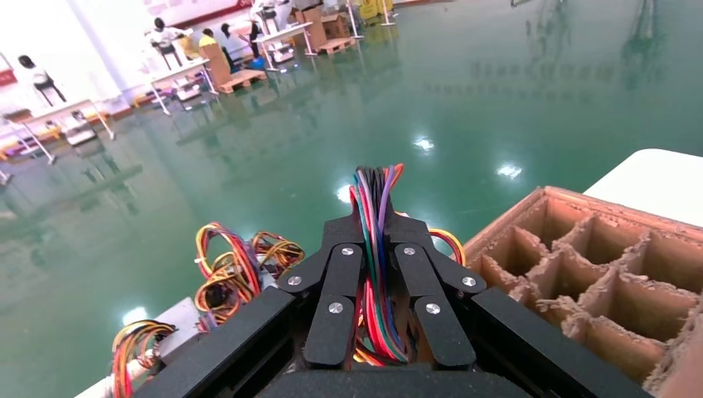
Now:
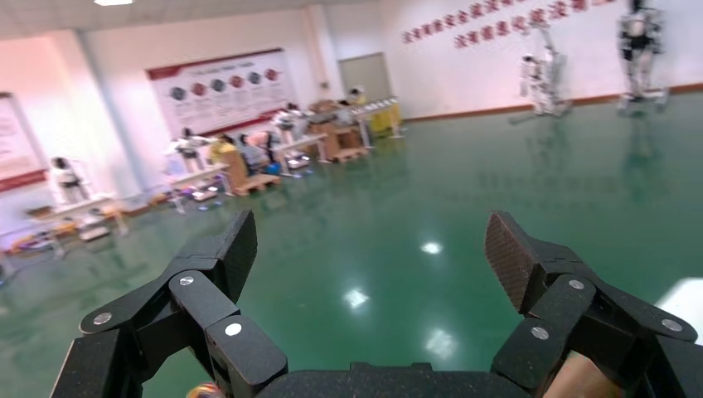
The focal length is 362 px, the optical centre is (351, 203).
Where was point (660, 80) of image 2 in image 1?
out of view
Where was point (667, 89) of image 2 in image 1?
out of view
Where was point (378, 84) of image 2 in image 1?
out of view
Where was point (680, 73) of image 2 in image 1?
out of view
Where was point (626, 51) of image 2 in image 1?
out of view
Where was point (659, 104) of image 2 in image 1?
out of view
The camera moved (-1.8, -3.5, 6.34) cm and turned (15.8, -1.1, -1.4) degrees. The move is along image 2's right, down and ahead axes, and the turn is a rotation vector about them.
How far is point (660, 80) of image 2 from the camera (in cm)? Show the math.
Same point in image 1: out of view, so can't triangulate
Depth by eye ~ 431.9 cm
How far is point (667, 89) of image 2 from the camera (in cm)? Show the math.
Same point in image 1: out of view, so can't triangulate
Depth by eye ~ 428.0 cm
